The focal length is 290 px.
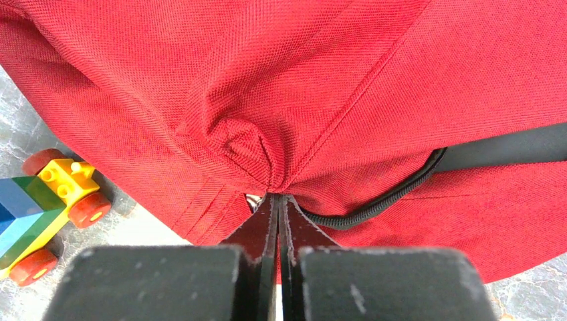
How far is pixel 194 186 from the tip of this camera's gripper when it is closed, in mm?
60

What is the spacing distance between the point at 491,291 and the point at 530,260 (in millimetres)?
41

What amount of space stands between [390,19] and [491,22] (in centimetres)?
5.0

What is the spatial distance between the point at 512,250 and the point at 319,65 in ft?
0.641

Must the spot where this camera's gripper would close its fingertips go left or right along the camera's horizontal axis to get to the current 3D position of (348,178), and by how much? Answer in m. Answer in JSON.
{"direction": "right", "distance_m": 0.037}

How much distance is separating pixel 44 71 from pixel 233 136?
138 mm

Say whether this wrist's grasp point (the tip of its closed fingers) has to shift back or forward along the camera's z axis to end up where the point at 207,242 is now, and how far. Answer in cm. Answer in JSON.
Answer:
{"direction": "forward", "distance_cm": 4.3}

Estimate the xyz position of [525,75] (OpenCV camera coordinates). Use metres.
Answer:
(0.117, -0.042, 0.138)

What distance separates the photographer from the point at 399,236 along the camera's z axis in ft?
0.669

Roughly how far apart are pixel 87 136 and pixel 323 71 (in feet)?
0.484

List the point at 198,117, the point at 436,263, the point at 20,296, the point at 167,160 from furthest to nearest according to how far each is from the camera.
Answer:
the point at 20,296 > the point at 167,160 > the point at 198,117 > the point at 436,263

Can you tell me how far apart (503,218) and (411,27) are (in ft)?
0.491

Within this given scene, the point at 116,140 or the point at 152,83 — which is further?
the point at 116,140

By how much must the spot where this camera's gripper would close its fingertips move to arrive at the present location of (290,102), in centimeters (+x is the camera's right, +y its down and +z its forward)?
(0.6, -4.5, -1.2)

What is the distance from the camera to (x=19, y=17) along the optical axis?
16.0 centimetres

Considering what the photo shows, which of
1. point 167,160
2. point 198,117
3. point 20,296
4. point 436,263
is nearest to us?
point 436,263

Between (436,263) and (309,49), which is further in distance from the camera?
(309,49)

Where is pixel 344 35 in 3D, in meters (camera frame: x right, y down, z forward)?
(0.029, -0.060, 0.136)

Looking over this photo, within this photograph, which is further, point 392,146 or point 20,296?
point 20,296

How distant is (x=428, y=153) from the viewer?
0.165 meters

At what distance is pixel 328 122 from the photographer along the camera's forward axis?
0.454 ft

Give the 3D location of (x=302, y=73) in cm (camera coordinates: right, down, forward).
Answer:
(1.0, -4.2, 13.8)

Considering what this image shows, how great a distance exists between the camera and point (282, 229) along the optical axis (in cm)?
10.0

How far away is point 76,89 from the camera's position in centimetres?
17.5

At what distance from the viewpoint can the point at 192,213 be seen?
184mm

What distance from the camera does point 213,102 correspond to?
12.7 centimetres

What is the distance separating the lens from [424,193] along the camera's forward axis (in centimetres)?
18.9
